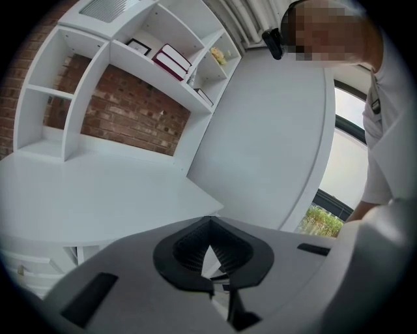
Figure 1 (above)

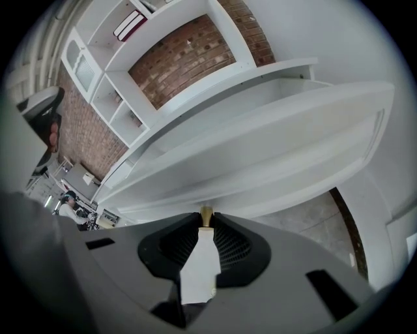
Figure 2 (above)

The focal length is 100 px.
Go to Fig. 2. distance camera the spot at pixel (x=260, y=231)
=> Approximately 6.4 centimetres.
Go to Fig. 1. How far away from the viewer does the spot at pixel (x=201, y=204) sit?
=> Approximately 47.4 centimetres.
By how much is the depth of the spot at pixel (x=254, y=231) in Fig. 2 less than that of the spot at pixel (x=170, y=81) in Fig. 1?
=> 33.5 centimetres.
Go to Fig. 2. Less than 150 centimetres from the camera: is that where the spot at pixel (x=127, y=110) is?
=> Yes.
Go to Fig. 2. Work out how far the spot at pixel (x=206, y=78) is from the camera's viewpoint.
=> Approximately 54.3 centimetres.
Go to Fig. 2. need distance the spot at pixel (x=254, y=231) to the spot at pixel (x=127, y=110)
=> Approximately 101.4 centimetres.
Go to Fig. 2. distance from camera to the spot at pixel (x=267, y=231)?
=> Approximately 6.3 centimetres.
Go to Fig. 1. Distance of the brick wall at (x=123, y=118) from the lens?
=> Approximately 49.4 centimetres.
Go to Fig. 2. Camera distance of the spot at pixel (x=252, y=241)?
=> Approximately 5.3 centimetres.
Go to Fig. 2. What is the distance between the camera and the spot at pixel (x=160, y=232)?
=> Approximately 6.0 centimetres.
